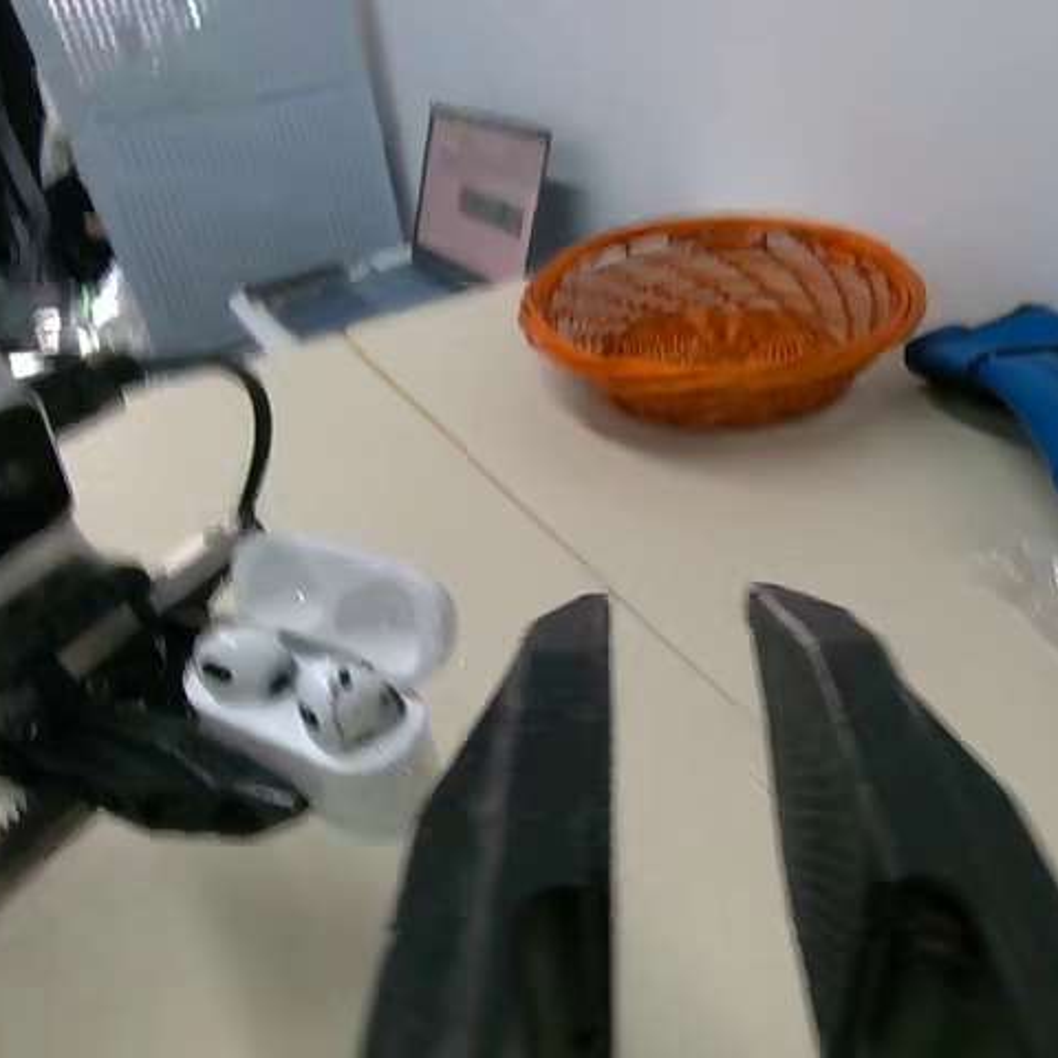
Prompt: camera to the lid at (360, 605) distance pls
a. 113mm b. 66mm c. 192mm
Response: c

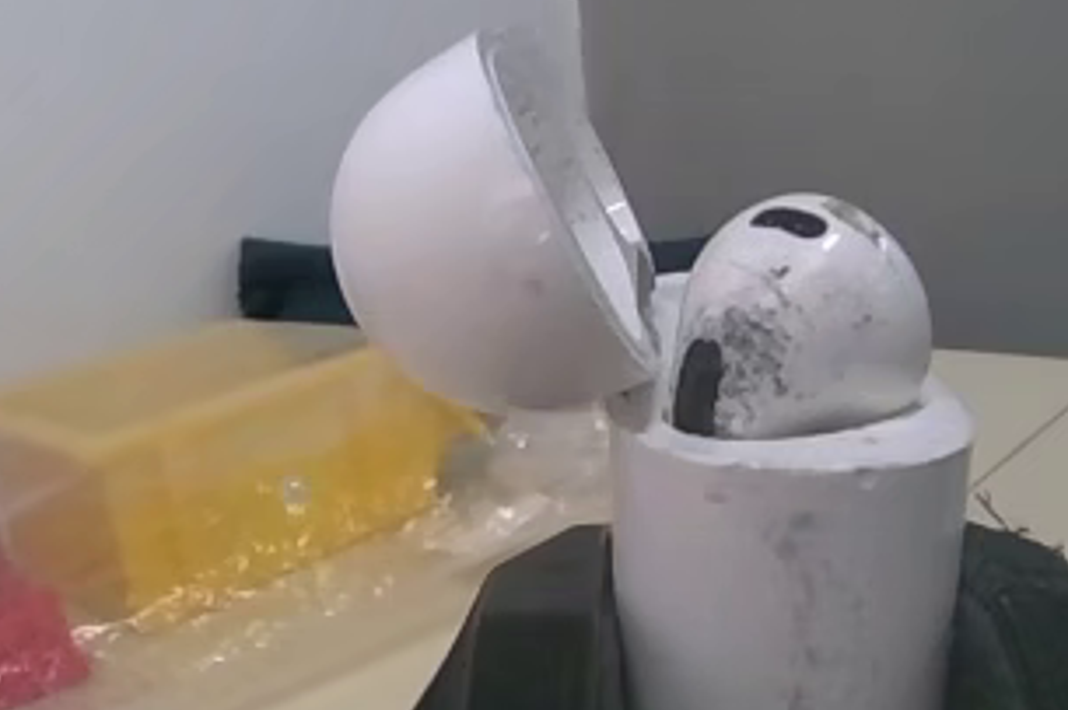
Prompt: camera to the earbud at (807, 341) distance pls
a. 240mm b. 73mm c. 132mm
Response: b

